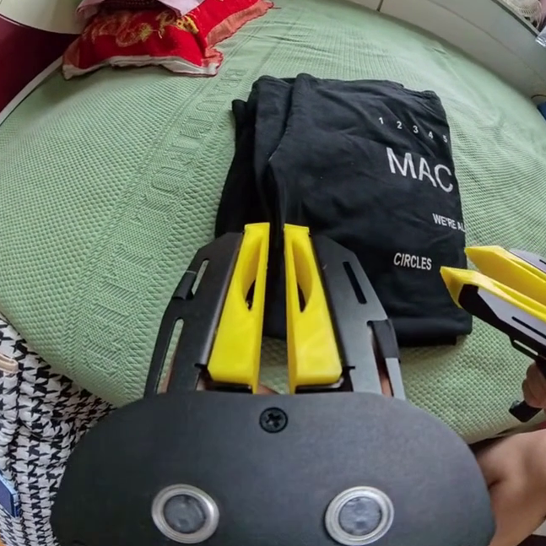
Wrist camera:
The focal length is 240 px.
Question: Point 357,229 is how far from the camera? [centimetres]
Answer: 23.0 centimetres

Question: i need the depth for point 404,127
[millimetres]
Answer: 266 millimetres

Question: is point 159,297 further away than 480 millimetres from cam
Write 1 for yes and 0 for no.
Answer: 0

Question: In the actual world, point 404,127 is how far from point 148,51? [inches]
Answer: 20.8 inches

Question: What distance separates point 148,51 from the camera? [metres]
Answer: 0.316 metres

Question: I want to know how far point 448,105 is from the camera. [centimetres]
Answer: 39.7 centimetres

